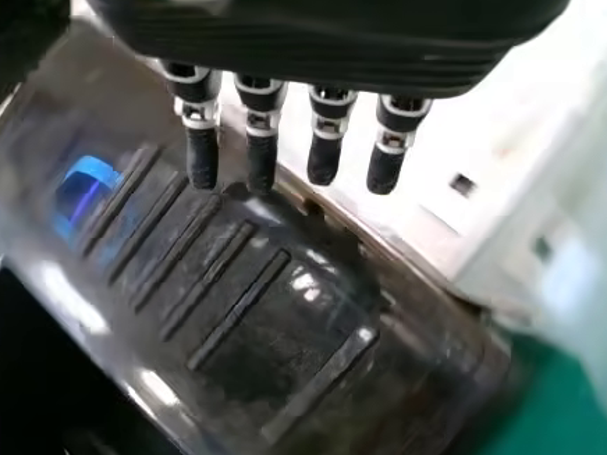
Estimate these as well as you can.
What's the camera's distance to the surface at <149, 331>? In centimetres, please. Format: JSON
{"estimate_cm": 22}
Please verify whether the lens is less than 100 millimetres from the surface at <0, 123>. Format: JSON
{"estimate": false}
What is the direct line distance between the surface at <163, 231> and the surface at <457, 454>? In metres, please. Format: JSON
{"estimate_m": 0.15}
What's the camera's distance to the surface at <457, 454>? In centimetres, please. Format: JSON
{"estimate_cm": 19}
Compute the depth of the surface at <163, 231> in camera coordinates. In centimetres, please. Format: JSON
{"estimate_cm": 21}
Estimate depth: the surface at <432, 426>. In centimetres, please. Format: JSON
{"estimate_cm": 19}
